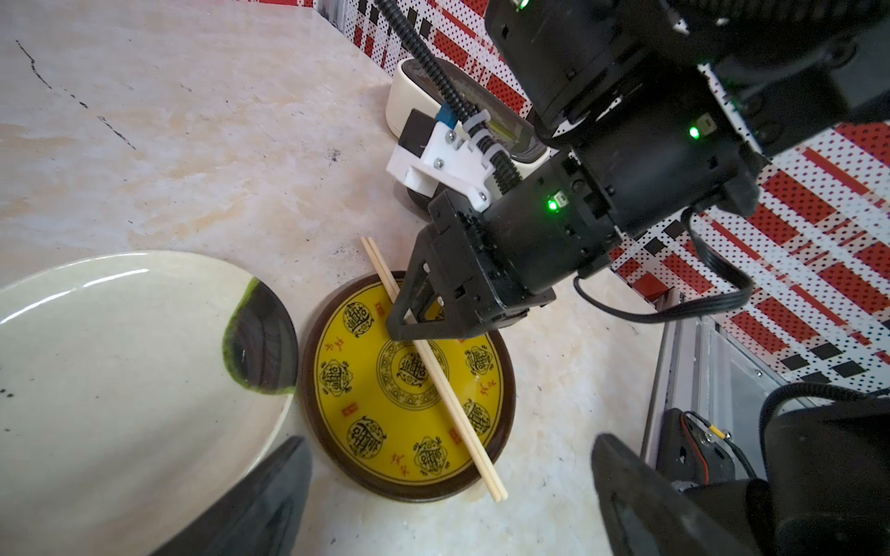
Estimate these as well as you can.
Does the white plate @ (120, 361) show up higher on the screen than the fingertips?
yes
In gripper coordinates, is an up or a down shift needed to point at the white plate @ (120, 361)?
down
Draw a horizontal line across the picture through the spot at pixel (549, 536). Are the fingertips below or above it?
above
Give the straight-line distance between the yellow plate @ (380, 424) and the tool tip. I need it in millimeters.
120 millimeters
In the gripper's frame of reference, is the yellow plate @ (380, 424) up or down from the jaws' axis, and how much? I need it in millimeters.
82 millimeters down
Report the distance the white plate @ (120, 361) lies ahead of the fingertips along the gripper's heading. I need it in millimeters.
68 millimeters
